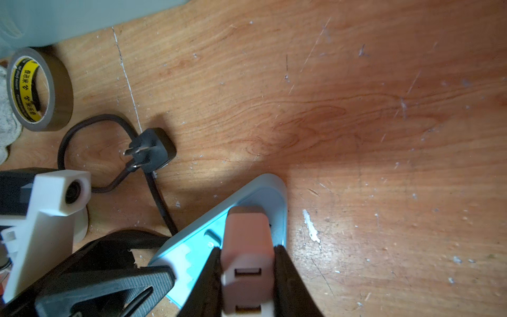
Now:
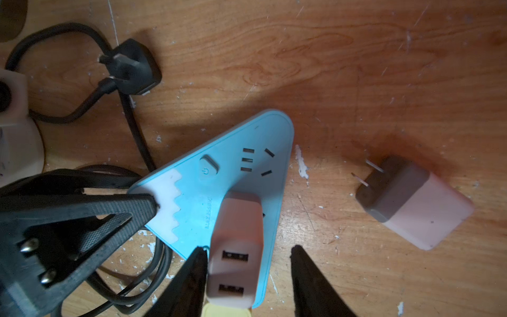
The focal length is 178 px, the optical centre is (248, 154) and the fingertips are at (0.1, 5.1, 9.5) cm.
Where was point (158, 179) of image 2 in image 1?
[173, 252]
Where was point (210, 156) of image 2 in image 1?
[213, 231]
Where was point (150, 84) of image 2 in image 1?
[167, 161]
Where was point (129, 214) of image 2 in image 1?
[150, 287]
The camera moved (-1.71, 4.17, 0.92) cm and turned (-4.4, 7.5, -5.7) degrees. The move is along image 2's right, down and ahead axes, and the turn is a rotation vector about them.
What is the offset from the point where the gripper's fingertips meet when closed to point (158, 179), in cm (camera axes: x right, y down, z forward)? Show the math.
In image 1: (173, 252)
Lens distortion: small, but non-square pixels can throw off triangulation
Depth by eye ≈ 12.7 cm
Right of the camera ≈ -6.4 cm
Down from the camera ≈ 1.6 cm
Offset = (right, down, depth) − fingertips = (-6.4, 1.6, 12.7) − (0.1, 5.1, 9.5) = (-6.5, -3.5, 3.2) cm
Between the fingers? no
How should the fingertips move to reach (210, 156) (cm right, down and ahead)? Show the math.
In image 1: (213, 231)
Lens distortion: small, but non-square pixels can throw off triangulation
Depth by eye ≈ 12.2 cm
Right of the camera = (x − centre x) × depth ÷ focal length = (210 − 248) × 12.2 ÷ 178 = -2.6 cm
Down from the camera = (y − centre y) × depth ÷ focal length = (156 − 154) × 12.2 ÷ 178 = 0.1 cm
Offset = (right, down, depth) − fingertips = (-2.6, 0.1, 12.2) − (0.1, 5.1, 9.5) = (-2.7, -5.0, 2.7) cm
Between the fingers? no
